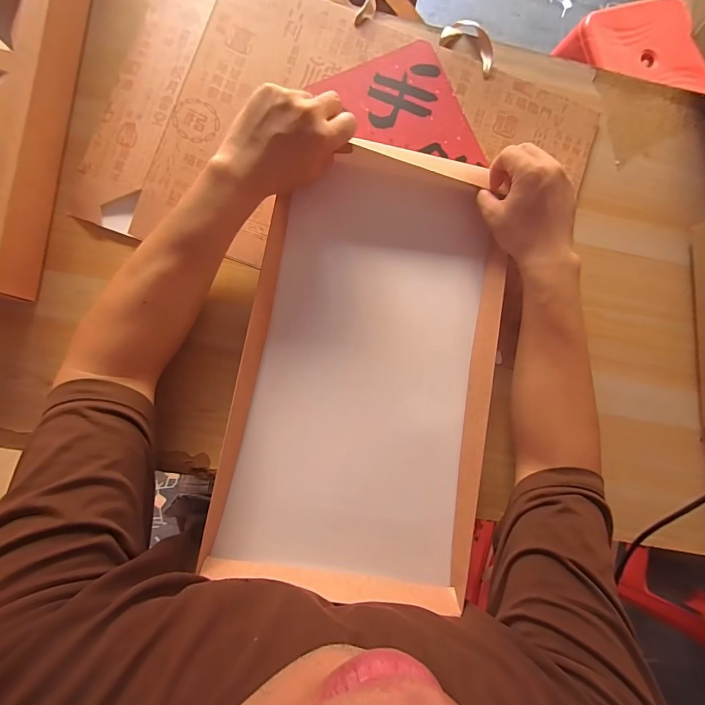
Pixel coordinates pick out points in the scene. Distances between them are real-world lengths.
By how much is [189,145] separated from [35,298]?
9.56 inches

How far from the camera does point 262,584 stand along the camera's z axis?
0.308m

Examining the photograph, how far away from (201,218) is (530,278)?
33.4 centimetres

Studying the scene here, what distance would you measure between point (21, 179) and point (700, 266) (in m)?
0.776

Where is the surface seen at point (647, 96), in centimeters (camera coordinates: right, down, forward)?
(40.0, -34.7, 48.7)

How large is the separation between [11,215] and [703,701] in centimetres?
208.0

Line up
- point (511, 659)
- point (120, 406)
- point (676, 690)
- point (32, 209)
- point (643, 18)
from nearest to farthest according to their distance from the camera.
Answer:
point (511, 659), point (120, 406), point (32, 209), point (643, 18), point (676, 690)

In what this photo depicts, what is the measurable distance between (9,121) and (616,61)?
1.187 m

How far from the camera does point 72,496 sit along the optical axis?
0.839 feet

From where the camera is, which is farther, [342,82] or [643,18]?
[643,18]

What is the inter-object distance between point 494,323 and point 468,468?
167 millimetres

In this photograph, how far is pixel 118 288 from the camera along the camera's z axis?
12.86 inches

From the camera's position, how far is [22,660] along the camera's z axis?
18.7cm

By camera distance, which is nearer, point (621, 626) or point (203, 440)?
point (621, 626)

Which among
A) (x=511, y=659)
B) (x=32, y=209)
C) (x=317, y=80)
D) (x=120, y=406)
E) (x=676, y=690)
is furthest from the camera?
(x=676, y=690)

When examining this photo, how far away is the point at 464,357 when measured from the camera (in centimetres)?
43.7

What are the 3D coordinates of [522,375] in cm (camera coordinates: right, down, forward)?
(18.8, 2.6, 39.8)

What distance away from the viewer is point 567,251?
36.9cm

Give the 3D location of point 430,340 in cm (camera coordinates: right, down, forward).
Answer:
(9.8, -1.6, 45.4)

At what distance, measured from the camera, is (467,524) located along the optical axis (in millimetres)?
398

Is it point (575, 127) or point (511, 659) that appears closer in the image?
point (511, 659)

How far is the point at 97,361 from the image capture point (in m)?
0.318

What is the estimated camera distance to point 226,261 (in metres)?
0.405
